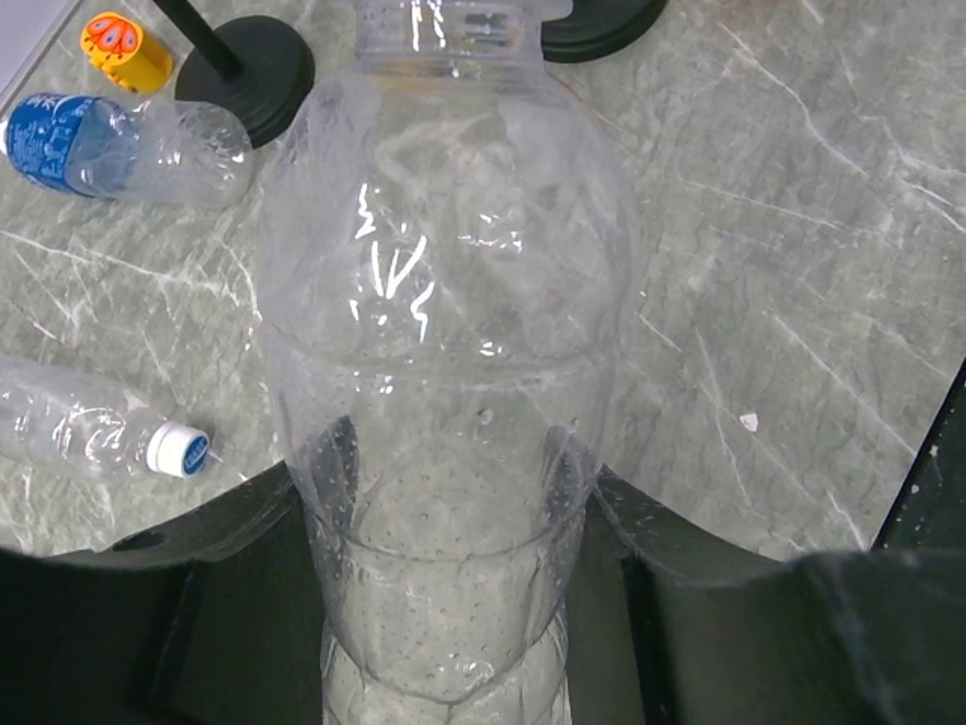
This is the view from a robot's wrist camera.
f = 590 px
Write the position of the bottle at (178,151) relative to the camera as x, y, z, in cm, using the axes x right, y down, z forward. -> (-19.5, -13.8, 37.7)
